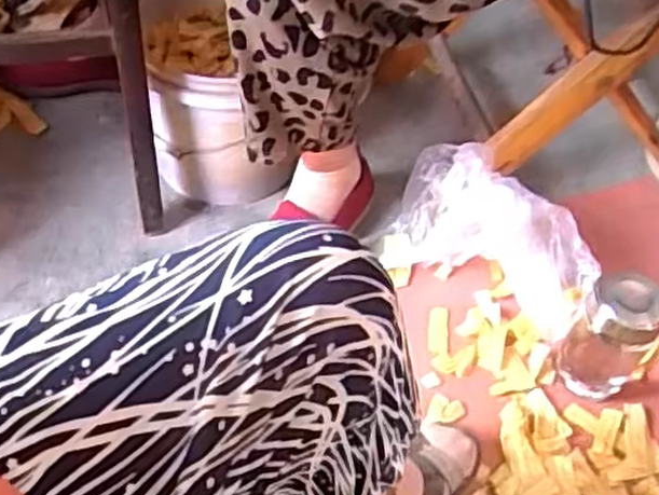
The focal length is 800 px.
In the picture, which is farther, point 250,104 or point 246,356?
point 250,104

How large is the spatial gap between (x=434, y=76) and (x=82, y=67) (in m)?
0.539

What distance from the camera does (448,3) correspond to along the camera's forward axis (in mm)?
717

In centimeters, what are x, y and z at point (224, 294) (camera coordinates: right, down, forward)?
(-5.1, 2.3, 38.8)

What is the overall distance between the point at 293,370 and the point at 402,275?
61.4 cm

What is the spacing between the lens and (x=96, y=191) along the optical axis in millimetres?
1030

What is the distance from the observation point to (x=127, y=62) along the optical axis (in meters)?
0.815

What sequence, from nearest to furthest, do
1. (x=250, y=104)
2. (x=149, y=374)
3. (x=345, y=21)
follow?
1. (x=149, y=374)
2. (x=345, y=21)
3. (x=250, y=104)

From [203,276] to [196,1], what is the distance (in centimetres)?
69.2

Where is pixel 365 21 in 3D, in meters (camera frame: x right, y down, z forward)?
(0.032, -0.207, 0.727)

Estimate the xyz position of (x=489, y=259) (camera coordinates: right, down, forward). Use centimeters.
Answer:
(19.4, 1.4, 99.8)

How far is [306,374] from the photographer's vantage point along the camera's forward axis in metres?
0.391

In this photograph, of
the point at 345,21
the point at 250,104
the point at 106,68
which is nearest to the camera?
the point at 345,21

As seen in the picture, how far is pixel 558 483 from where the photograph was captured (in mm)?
839

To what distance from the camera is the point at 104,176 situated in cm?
104.0

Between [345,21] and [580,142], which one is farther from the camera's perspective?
[580,142]

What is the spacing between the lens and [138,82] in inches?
33.13

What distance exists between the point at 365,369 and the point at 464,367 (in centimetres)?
52.7

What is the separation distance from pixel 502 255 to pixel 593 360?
0.156m

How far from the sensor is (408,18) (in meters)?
0.742

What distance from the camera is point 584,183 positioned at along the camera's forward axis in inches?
46.48

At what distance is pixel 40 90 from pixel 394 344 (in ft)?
2.785

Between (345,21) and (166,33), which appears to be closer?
(345,21)
